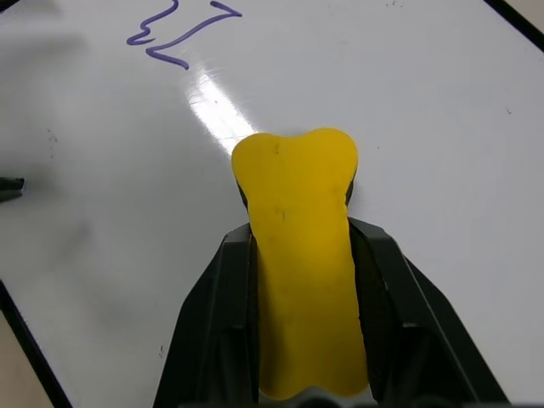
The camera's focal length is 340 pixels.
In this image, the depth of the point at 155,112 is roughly 13 cm.
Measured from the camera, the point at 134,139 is 12 cm away.
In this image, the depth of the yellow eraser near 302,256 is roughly 8 cm.
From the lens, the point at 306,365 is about 8 cm away.
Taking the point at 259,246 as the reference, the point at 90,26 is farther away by 5 cm.
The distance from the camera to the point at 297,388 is 8 cm.
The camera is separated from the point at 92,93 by 13 cm.
